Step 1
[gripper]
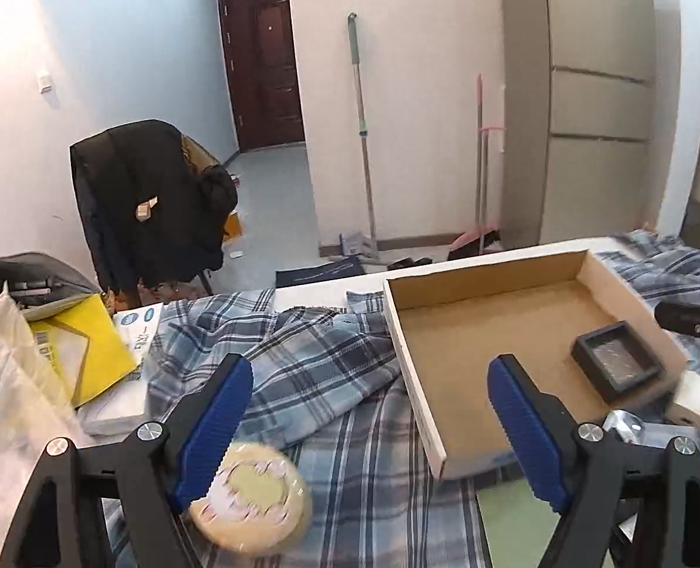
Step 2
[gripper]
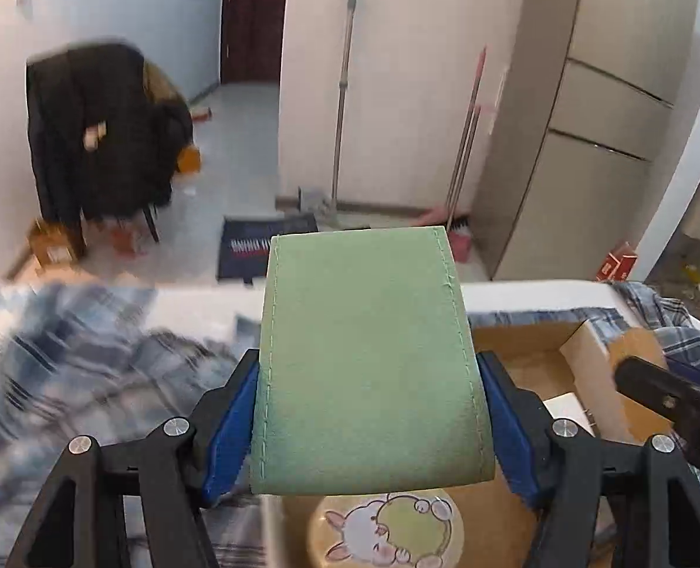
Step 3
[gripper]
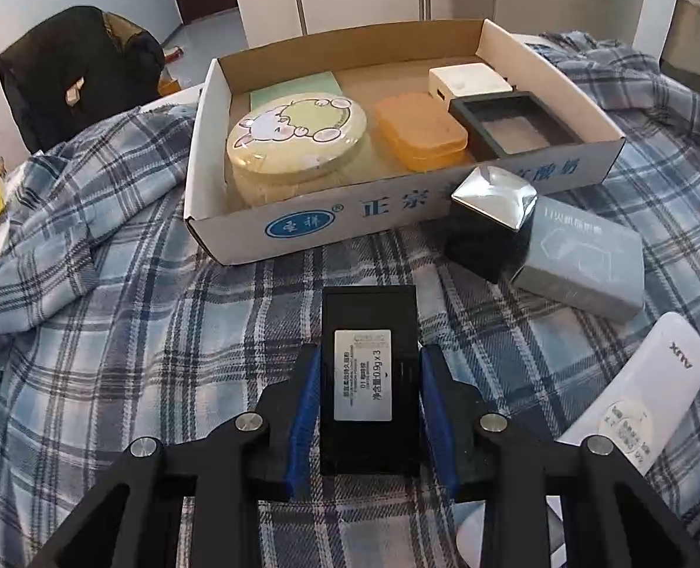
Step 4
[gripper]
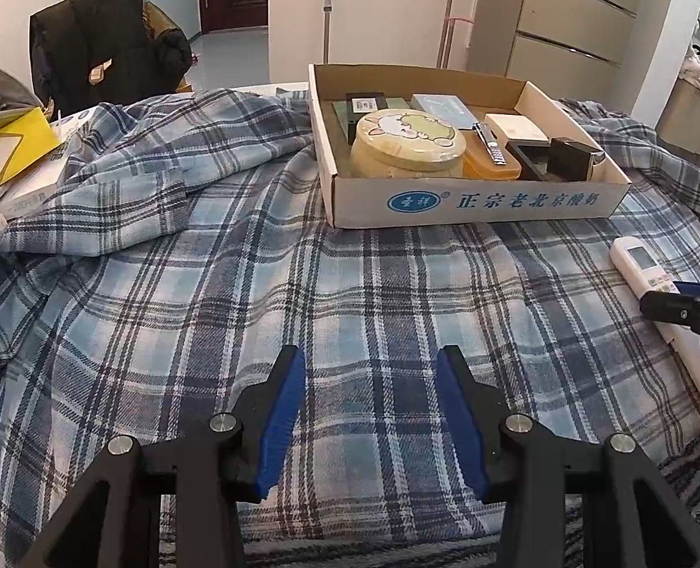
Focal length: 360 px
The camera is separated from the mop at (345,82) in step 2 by 126 cm.
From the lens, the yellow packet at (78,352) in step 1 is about 29 cm away.
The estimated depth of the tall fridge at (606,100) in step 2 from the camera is 83 cm.
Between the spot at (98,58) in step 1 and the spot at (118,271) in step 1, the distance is 140 cm.
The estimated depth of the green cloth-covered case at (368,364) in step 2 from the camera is 11 cm.
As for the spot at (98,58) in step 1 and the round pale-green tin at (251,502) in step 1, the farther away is the spot at (98,58) in step 1.
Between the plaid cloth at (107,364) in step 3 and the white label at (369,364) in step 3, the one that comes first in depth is the white label.
